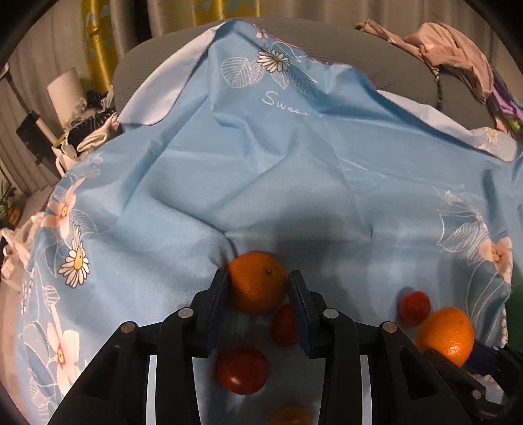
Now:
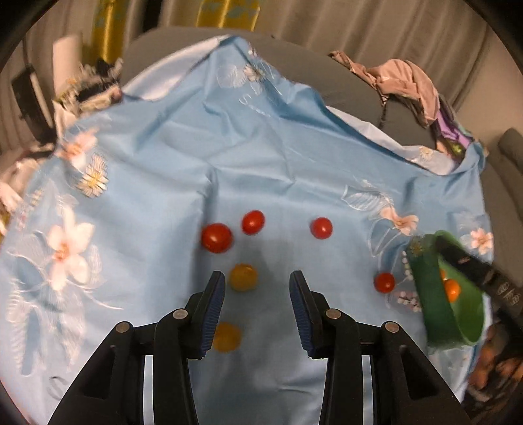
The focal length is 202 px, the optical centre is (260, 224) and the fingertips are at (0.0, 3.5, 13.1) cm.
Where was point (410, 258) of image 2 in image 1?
[509, 317]
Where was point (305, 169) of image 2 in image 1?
[379, 198]
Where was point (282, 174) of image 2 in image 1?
[352, 224]
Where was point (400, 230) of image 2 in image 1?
[503, 277]
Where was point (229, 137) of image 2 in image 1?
[254, 158]
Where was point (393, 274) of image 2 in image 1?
[487, 344]
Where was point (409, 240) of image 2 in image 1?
[510, 288]
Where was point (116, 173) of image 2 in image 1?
[93, 254]
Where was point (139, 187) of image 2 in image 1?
[124, 273]
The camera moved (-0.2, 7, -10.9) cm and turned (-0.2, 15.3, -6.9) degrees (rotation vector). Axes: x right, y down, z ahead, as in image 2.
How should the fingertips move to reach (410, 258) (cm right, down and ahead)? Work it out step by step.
Match in image 1: (509, 317)
Lens distortion: too large to triangulate
Depth ~ 22.6 cm
Right of the camera ~ 21.2 cm
Down from the camera ~ 4.8 cm
From the fingertips = (right, down, depth) - fingertips = (21.2, 4.8, 22.6) - (0.0, 3.5, 13.1) = (21.2, 1.3, 9.5) cm
Is that point where the fingertips would close? no
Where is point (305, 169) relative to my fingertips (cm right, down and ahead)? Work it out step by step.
Match in image 1: (379, 198)
Lens distortion: large, but it has little effect on this depth
Without the rotation = (379, 198) rotated by (0.2, -15.3, 6.9) degrees = (317, 210)
Shift in y = 210 - 169 = 41 px
Pixels from centre = 210 - 224 = -14 px
Depth = (focal length * move down - pixels from centre * move ahead) / shift = (202 * 7 - (-14) * (-10.9)) / 41 = (1414 - 152.6) / 41 = 1261.4 / 41 = 30.8 cm
Right of the camera ~ 7.1 cm
Down from the camera ~ -8.6 cm
From the fingertips = (right, down, depth) - fingertips = (7.1, -8.6, 30.8) - (0.0, 3.5, 13.1) = (7.1, -12.1, 17.7) cm
Is that point where the fingertips would close? no
